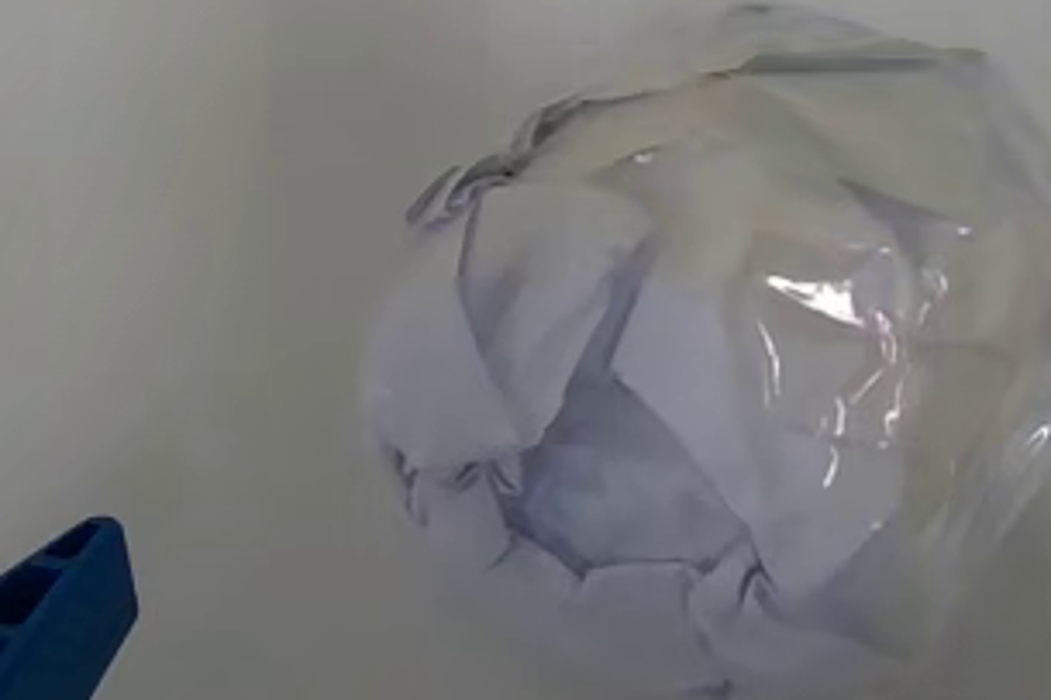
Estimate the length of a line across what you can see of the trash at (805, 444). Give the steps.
Physical span ≈ 6.5 cm
Edges: (576, 94), (933, 639)
Span in the image = √((933 − 576)² + (639 − 94)²) = 652 px
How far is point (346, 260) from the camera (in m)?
0.184
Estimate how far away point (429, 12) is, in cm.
20.2
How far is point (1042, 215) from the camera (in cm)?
13.4
